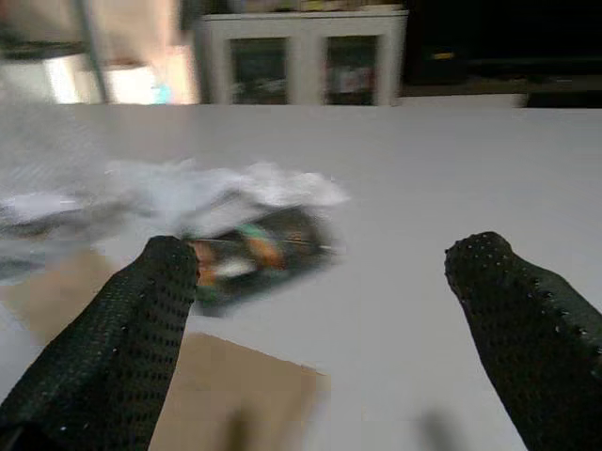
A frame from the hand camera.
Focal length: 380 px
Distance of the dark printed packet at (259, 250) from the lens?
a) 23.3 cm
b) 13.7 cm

a

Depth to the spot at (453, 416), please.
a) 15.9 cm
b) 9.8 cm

a

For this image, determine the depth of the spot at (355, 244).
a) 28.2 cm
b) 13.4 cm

a

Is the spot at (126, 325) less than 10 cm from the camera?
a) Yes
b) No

a

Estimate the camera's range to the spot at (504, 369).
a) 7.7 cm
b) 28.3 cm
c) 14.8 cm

a

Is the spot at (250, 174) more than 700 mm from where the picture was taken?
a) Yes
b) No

b

